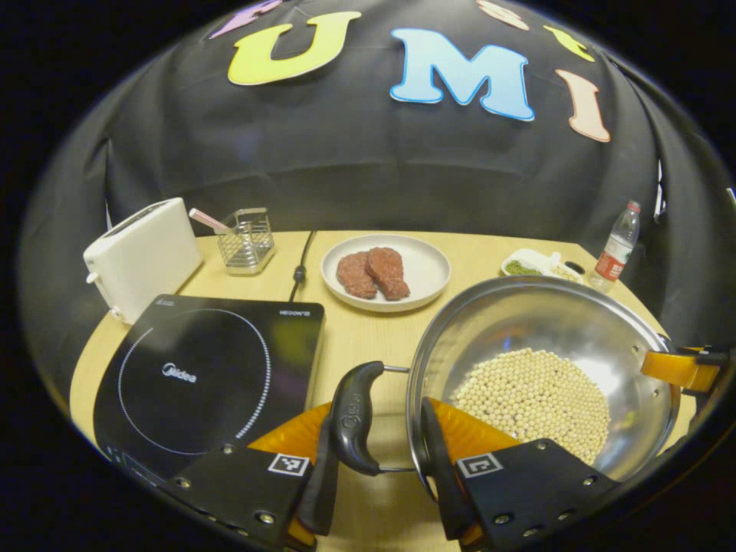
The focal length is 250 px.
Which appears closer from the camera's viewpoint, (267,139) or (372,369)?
(372,369)

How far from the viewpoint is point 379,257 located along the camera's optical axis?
1.362ft

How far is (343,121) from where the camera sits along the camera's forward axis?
429 mm

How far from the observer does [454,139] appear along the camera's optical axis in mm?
448

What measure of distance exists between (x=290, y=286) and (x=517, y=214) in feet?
1.933

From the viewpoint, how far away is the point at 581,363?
17.9 centimetres

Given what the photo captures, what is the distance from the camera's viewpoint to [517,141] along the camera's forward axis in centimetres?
43.0

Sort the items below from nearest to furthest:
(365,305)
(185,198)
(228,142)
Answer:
(365,305)
(228,142)
(185,198)

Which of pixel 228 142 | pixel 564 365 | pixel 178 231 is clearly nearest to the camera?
pixel 564 365

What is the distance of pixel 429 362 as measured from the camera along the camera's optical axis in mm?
153

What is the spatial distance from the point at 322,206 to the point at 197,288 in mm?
351

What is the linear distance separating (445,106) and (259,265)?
0.545 meters

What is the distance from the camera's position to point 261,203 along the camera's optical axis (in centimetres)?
54.9

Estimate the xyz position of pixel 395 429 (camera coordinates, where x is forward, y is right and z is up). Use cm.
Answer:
(19.6, 2.4, -17.1)

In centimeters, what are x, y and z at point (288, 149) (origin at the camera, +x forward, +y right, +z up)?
(46.4, -18.4, 32.3)

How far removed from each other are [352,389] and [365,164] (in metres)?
0.514

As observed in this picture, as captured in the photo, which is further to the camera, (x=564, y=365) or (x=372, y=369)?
(x=564, y=365)

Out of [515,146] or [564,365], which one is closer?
[564,365]

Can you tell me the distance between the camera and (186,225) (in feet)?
1.268

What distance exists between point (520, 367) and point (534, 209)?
0.560 meters

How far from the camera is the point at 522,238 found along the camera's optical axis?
55.2 cm

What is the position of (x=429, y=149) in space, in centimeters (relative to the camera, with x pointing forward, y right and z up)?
(46.8, 13.2, 32.3)

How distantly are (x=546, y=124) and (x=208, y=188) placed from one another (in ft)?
2.937
